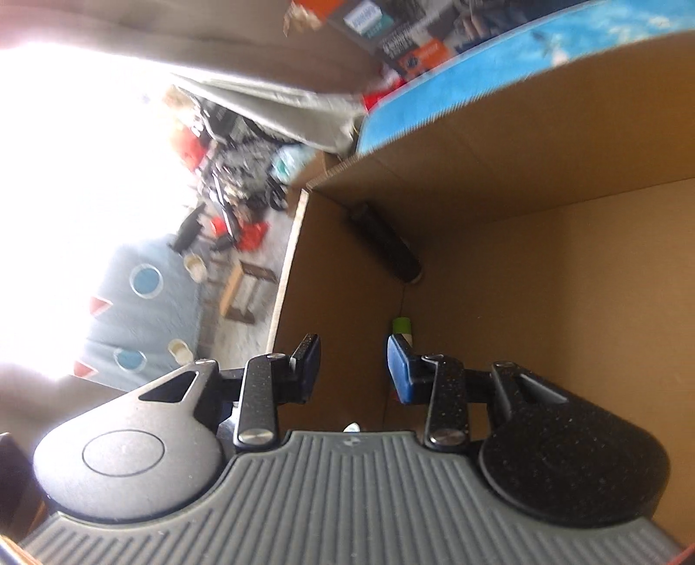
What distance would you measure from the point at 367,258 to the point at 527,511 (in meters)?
0.235

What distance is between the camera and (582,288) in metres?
0.178

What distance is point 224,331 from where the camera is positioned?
80.98 inches

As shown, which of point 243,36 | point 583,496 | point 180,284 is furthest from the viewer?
point 180,284

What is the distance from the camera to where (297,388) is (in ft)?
0.316

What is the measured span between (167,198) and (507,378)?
94.71 inches

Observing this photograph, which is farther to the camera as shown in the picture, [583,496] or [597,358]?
[597,358]

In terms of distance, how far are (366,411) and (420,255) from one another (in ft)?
0.471

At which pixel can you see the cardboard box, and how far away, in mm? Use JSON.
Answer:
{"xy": [543, 183], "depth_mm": 189}

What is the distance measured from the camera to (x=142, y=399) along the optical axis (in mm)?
62

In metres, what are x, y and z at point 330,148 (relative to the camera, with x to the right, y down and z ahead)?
(-0.095, -0.517, 1.377)

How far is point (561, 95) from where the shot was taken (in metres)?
0.127

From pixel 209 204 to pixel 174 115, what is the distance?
74.2 centimetres

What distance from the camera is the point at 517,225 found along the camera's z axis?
0.227 meters

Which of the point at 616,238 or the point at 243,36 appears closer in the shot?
the point at 616,238

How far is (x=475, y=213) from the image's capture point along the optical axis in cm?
23.9

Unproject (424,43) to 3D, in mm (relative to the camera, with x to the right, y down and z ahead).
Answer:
(207, -631, 756)

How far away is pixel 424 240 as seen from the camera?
0.289 metres

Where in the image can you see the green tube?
(402, 327)
